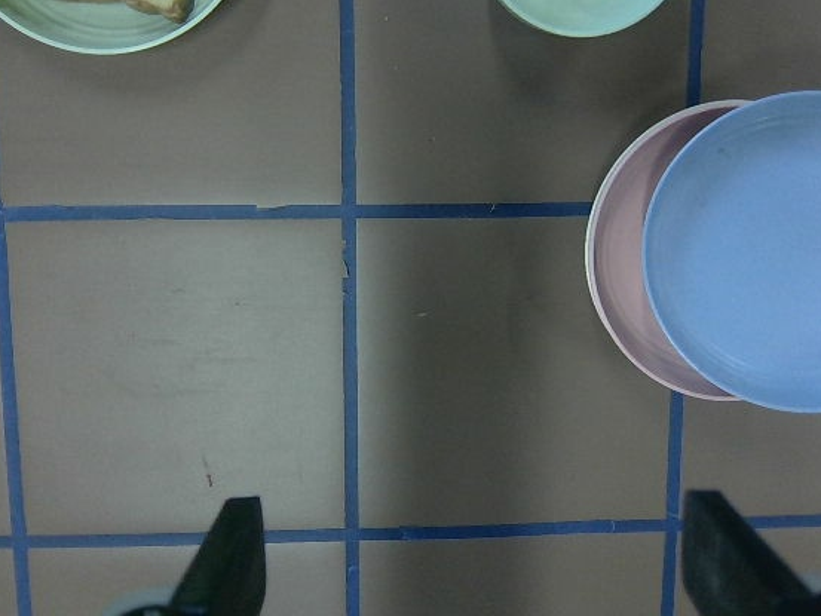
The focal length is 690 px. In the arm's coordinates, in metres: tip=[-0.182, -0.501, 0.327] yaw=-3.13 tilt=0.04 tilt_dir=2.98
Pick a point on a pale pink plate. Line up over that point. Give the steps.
Pale pink plate: pixel (613, 233)
Going straight down, the gripper lands at: (414, 289)
Gap right in the image ≈ 0.140 m
Gap up in the image ≈ 0.040 m
Image right, in the arm's axes = (cos(yaw), sin(yaw)) = (cos(-3.13), sin(-3.13)) = (-1.000, -0.012)
Image up, in the arm's axes = (-sin(yaw), cos(yaw)) = (0.012, -1.000)
Move = gap right · image right + gap up · image up = 0.140 · (-1.000, -0.012) + 0.040 · (0.012, -1.000) = (-0.140, -0.042) m
Target = tip + move = (-0.182, -0.501) + (-0.140, -0.042) = (-0.322, -0.543) m
Distance to move = √((-0.140)² + (-0.042)²) = 0.146 m
Lined up already (within 0.02 m)? 0.146 ≥ 0.02, so no
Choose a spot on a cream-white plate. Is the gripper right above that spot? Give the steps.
Cream-white plate: pixel (89, 28)
Going straight down, the gripper lands at: (414, 289)
Gap right in the image ≈ -0.212 m
Gap up in the image ≈ 0.178 m
Image right, in the arm's axes = (cos(yaw), sin(yaw)) = (cos(-3.13), sin(-3.13)) = (-1.000, -0.012)
Image up, in the arm's axes = (-sin(yaw), cos(yaw)) = (0.012, -1.000)
Move = gap right · image right + gap up · image up = -0.212 · (-1.000, -0.012) + 0.178 · (0.012, -1.000) = (0.214, -0.175) m
Target = tip + move = (-0.182, -0.501) + (0.214, -0.175) = (0.032, -0.676) m
Distance to move = √(0.214² + (-0.175)²) = 0.276 m
Lined up (within 0.02 m)? 0.276 ≥ 0.02, so no
